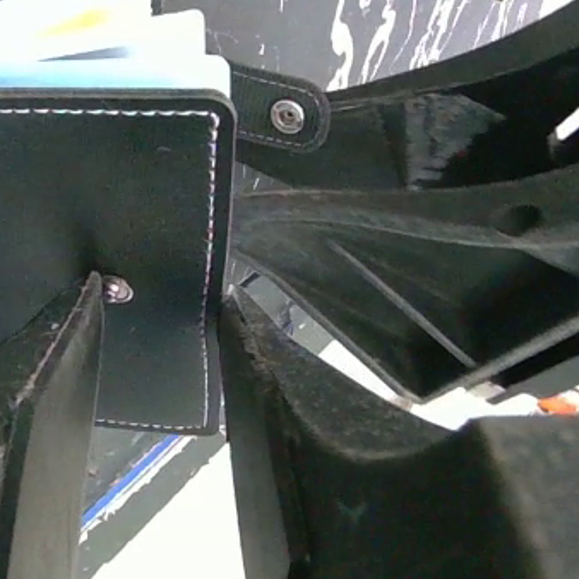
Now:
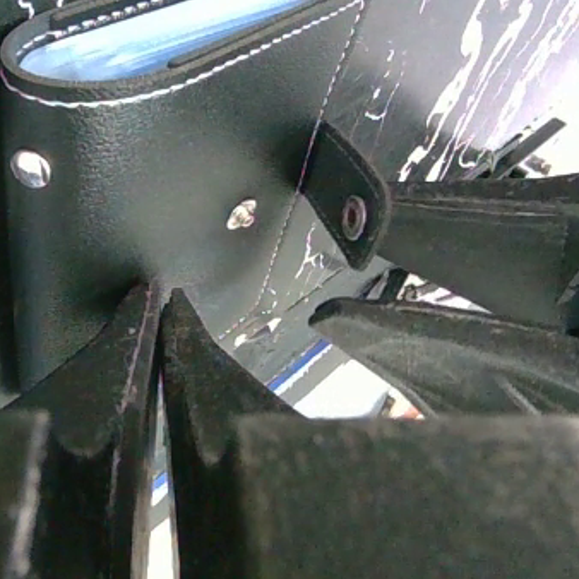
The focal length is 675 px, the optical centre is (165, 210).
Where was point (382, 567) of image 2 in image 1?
on the gripper
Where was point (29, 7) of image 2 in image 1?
out of view
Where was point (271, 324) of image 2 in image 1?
hidden
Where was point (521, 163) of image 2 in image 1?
hidden
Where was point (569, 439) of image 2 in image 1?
on the gripper
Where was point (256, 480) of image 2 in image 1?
on the gripper
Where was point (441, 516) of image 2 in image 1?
on the gripper
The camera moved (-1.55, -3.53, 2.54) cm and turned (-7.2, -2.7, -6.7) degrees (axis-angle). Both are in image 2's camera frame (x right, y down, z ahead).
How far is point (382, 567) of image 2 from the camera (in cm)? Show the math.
Match in image 1: it moves with the camera, so can't triangulate
Depth ~ 3.0 cm
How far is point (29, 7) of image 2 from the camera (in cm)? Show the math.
Match in image 1: out of view, so can't triangulate
Depth ~ 10.2 cm
